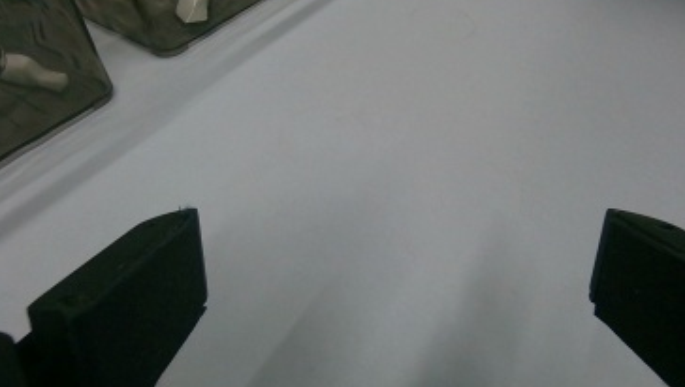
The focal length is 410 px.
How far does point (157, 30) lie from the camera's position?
199 millimetres

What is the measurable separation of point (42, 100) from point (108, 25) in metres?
0.073

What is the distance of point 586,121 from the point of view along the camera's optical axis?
19.6 centimetres

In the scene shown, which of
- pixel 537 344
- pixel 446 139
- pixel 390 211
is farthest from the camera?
pixel 446 139

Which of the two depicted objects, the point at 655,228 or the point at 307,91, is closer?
the point at 655,228

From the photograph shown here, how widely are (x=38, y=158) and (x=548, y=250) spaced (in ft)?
0.664

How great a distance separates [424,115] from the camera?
0.633 feet

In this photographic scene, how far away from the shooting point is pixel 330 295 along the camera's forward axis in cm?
13.6

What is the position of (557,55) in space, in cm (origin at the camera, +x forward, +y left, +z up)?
(23.0, -12.4, 8.0)

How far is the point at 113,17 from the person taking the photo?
0.683ft

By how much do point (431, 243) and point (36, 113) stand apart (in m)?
0.162

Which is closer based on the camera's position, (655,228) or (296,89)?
(655,228)

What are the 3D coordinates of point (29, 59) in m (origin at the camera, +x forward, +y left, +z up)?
(0.154, 0.114, 0.049)

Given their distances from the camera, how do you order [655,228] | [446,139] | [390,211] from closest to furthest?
[655,228] → [390,211] → [446,139]

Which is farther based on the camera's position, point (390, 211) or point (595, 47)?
point (595, 47)

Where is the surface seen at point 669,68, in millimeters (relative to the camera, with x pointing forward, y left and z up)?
(227, -190, 73)

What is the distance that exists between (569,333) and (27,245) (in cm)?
18.6

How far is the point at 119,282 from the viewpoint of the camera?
0.198ft

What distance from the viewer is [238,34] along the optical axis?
0.226 m

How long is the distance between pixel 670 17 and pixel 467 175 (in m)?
0.220

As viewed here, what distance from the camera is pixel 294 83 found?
0.203 metres

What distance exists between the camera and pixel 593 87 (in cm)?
21.3

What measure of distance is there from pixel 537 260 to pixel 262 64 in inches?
6.22
